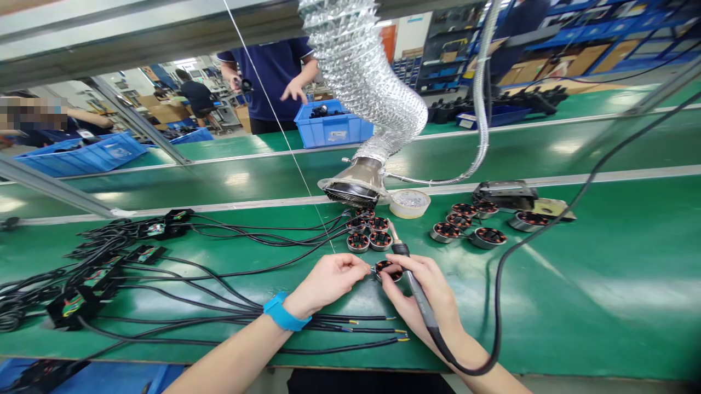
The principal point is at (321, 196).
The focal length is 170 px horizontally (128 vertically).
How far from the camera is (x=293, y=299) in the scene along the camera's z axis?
0.234 meters

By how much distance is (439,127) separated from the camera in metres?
0.836

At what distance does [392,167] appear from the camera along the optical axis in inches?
98.64

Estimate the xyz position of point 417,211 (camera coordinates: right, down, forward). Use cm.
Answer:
(22.8, 4.6, 40.7)

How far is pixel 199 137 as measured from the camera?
144.0cm

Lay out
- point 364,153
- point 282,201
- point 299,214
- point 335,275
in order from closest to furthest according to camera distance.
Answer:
point 335,275 → point 364,153 → point 299,214 → point 282,201

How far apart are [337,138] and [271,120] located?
56.8cm

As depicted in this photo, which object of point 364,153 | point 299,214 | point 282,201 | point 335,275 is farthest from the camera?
point 282,201

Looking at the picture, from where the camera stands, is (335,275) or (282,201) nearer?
(335,275)

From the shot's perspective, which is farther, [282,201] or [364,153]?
[282,201]

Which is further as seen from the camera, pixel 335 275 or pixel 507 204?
pixel 507 204

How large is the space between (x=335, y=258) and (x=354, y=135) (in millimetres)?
720

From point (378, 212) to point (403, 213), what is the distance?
6.5cm

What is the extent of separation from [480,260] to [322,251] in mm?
309

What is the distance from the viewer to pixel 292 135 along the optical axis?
1161 mm

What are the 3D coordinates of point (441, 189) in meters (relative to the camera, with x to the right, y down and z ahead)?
(0.324, -0.024, 0.463)

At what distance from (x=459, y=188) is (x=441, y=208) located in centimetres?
9.8

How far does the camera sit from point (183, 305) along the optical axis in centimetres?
32.9

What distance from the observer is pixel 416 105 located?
29.5cm

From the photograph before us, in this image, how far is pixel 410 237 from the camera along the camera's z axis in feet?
1.234

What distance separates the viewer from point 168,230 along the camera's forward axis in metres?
0.492

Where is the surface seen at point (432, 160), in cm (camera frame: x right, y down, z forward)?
(101.8, -44.1, 157.6)

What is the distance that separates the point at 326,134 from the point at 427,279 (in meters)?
0.768
